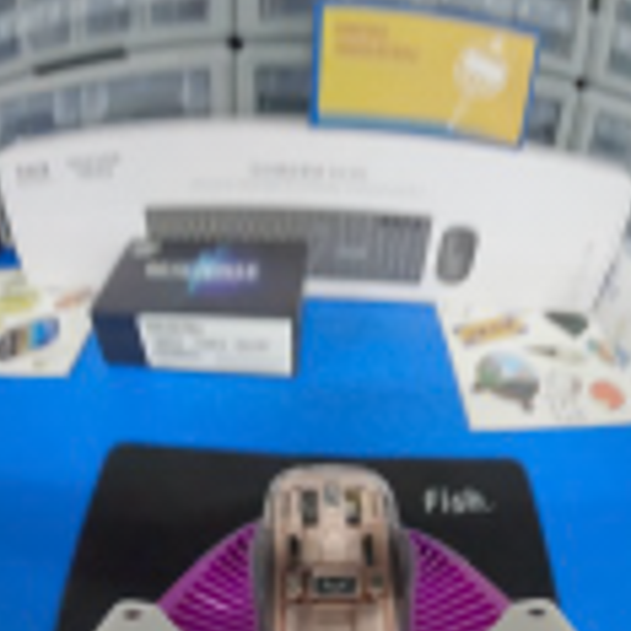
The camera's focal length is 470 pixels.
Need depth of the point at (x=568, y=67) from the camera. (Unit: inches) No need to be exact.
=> 12 in
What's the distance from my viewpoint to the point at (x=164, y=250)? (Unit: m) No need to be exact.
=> 0.35 m
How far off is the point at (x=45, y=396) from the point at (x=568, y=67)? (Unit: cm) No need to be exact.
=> 49 cm
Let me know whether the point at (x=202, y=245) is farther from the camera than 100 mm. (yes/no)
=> Yes
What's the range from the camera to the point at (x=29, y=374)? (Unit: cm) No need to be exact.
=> 32 cm
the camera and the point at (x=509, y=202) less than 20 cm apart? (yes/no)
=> No
